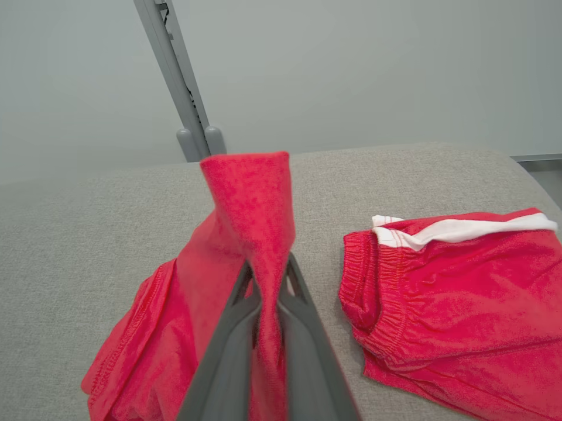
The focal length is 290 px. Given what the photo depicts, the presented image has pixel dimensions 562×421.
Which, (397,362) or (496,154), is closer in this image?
(397,362)

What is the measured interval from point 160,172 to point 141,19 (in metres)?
0.337

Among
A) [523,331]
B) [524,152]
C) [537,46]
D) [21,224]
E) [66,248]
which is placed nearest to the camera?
[523,331]

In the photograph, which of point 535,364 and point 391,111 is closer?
point 535,364

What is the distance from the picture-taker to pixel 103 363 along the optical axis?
194mm

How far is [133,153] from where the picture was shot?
74.5cm

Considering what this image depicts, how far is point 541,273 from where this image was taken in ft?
0.692

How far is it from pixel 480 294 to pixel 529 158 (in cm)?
76.1

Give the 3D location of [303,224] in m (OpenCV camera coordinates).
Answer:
(0.023, 0.015, 0.297)

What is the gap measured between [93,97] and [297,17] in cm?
47.0

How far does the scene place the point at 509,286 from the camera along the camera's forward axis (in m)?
0.203

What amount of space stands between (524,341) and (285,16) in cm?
57.9

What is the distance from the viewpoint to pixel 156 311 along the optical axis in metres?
0.207

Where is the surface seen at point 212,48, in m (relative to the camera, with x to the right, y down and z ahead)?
(-0.133, -0.314, 0.573)

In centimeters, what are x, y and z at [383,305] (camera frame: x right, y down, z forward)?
(7.0, 6.6, 19.7)

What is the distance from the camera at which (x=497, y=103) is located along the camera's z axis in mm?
650

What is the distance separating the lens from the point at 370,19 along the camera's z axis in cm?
54.2

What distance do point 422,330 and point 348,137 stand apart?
1.924 feet

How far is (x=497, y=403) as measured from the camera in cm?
17.2

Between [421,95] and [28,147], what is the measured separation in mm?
972

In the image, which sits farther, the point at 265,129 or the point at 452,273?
the point at 265,129

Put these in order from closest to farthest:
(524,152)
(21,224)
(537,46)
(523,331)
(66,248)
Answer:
(523,331), (66,248), (21,224), (537,46), (524,152)

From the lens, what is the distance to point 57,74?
1.967 ft
